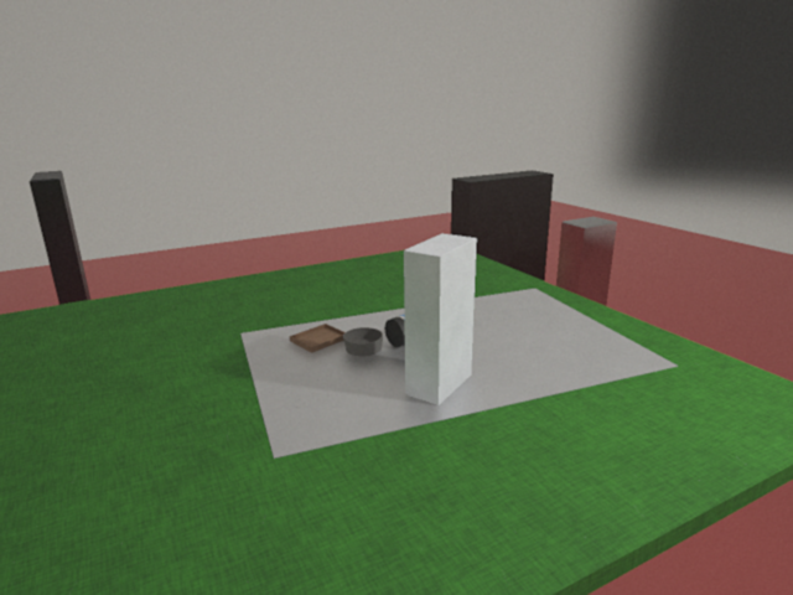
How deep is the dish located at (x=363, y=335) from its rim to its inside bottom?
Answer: around 2.0 cm
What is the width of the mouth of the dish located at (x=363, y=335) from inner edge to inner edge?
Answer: around 6.3 cm
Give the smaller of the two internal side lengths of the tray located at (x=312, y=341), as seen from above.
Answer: around 6.0 cm
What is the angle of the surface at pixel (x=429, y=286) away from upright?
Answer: around 0 deg
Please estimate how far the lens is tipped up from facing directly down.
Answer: around 69 deg
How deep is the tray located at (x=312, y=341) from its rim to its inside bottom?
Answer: around 0.8 cm
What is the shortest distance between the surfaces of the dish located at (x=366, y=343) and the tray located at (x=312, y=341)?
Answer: around 1.5 cm
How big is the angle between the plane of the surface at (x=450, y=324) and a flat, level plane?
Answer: around 90 deg
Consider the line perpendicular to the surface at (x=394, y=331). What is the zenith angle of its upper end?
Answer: around 89 deg
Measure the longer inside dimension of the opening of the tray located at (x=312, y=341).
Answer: around 7.4 cm
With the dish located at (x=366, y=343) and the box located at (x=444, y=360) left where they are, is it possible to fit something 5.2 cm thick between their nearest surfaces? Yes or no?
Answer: yes
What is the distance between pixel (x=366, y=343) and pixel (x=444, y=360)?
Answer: around 18.3 cm
